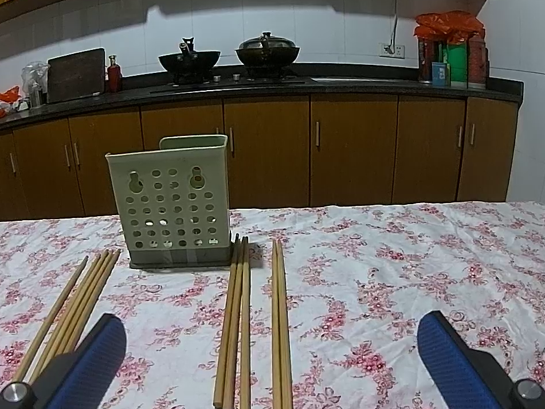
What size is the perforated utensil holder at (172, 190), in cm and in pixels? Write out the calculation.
True size ≈ 15.7 cm
Edges: (166, 137), (171, 267)
Apparent size = √((171 − 166)² + (267 − 137)²) = 130 px
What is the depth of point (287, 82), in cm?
156.8
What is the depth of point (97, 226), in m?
0.513
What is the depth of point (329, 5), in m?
1.791
